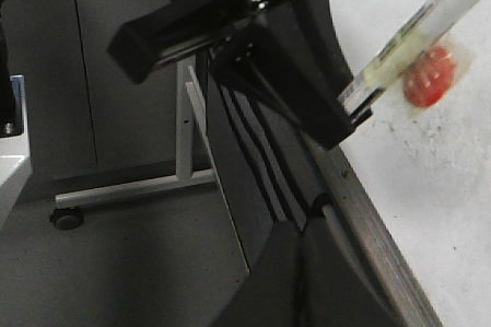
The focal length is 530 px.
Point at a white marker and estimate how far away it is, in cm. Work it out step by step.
Pixel: (429, 15)
Edge pixels: (413, 15), (438, 40)
Size in the image = √((438 − 413)² + (40 − 15)²) = 35 px
True size ≈ 1.4 cm
Depth = focal length × true size ÷ size in the image = 530 × 1.4 ÷ 35 = 21.2 cm
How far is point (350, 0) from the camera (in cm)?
42.6
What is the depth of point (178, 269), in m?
1.26
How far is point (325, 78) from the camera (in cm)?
25.3
